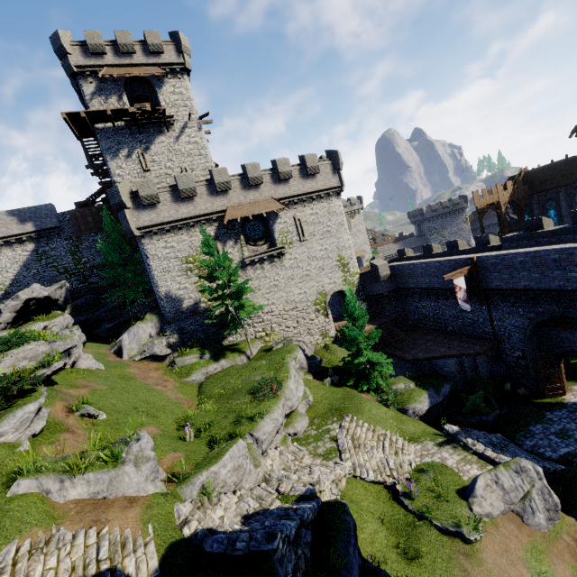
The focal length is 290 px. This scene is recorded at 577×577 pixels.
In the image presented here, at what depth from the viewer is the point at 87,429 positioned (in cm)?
1166

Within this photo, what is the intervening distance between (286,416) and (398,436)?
6584mm

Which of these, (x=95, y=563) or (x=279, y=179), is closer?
(x=95, y=563)

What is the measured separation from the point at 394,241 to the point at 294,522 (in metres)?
73.5

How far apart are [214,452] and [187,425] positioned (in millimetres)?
4060

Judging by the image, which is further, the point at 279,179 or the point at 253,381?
the point at 279,179

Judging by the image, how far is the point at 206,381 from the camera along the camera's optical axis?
20.0 meters

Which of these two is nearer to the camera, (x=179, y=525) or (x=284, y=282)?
(x=179, y=525)

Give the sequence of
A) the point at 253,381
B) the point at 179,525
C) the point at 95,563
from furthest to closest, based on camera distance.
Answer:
the point at 253,381 → the point at 179,525 → the point at 95,563

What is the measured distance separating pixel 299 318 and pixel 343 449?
14419 mm

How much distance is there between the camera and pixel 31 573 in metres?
6.14

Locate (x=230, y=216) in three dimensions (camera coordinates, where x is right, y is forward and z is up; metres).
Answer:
(-5.02, 24.89, 6.18)

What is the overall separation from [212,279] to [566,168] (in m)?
44.7

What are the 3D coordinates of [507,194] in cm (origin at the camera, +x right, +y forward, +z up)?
(2780, 3669, 1198)

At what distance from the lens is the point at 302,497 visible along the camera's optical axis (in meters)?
10.6

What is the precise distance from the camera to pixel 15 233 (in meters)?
30.4

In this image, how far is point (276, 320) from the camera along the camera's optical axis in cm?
2695

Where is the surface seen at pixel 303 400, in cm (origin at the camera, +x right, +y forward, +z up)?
(96, 1859, -723)

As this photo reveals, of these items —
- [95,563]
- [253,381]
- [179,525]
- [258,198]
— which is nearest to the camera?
[95,563]

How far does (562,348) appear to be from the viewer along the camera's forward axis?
20.0 m

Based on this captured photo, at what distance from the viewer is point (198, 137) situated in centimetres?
3006

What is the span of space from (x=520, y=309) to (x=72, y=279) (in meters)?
43.0

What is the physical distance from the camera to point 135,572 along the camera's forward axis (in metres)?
6.73
